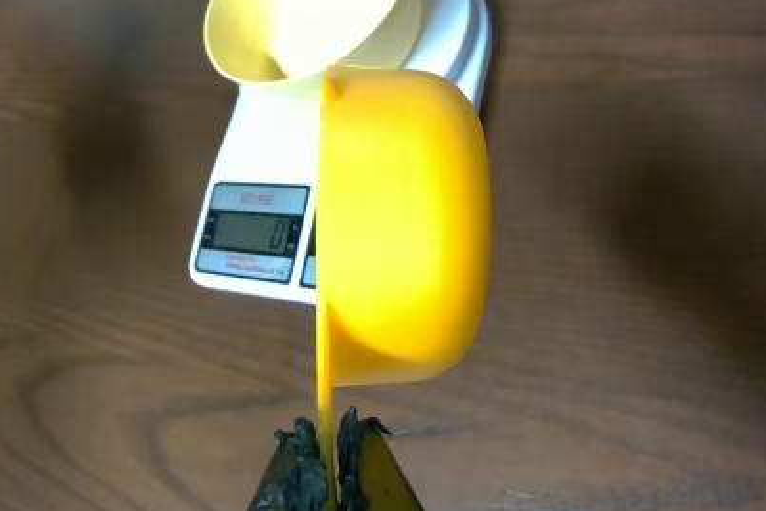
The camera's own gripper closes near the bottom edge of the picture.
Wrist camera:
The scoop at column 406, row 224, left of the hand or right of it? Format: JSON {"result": "right"}
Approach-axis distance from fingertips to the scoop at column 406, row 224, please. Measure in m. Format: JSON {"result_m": 0.017}
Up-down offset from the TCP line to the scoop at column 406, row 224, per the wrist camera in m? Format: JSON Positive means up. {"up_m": 0.036}
